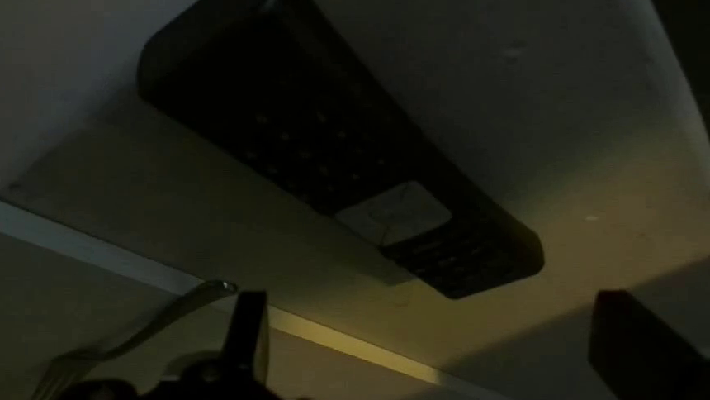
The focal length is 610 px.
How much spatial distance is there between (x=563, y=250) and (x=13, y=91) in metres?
0.25

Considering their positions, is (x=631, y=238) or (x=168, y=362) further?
(x=168, y=362)

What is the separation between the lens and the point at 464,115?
0.21 meters

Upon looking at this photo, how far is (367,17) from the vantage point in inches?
6.80

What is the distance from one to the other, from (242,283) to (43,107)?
0.457 ft

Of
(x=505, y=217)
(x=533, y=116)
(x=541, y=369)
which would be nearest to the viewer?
(x=533, y=116)

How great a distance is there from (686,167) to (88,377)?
1.094 feet

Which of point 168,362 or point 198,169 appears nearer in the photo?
point 198,169

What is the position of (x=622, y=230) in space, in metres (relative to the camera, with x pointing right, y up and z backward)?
(0.126, -0.015, -0.295)

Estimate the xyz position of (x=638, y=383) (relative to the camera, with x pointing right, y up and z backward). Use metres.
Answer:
(0.064, -0.042, -0.139)

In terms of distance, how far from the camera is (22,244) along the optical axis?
233 mm

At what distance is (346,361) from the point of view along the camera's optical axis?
0.40 metres

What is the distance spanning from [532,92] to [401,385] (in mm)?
307

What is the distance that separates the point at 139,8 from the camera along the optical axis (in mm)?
172

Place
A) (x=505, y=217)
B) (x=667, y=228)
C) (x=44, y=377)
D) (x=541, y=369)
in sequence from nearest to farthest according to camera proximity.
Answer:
(x=505, y=217) → (x=667, y=228) → (x=44, y=377) → (x=541, y=369)

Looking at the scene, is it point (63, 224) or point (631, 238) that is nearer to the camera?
point (63, 224)

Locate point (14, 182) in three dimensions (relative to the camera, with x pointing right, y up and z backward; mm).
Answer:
(-126, 7, -218)

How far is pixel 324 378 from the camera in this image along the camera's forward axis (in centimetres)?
42.3

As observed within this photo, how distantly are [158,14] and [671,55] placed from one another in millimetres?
160

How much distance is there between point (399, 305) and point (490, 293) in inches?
2.03

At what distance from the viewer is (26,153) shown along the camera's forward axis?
208 mm

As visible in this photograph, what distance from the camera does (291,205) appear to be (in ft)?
0.82

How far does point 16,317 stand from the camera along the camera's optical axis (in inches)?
11.32
